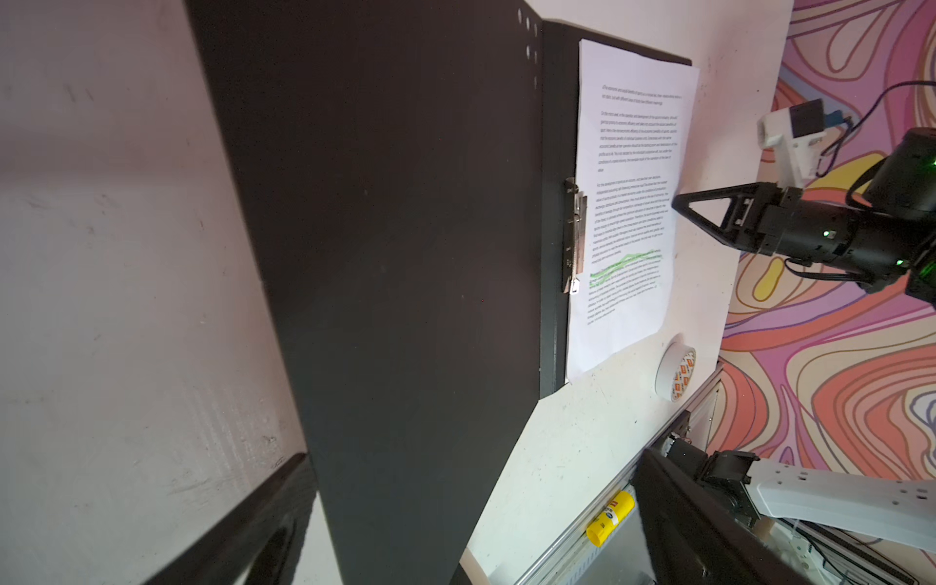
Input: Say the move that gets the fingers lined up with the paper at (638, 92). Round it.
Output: Right 17 centimetres, up 10 centimetres
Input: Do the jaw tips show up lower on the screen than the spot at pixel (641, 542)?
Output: No
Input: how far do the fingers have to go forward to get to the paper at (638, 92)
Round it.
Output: About 31 centimetres
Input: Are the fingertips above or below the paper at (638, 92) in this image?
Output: Below
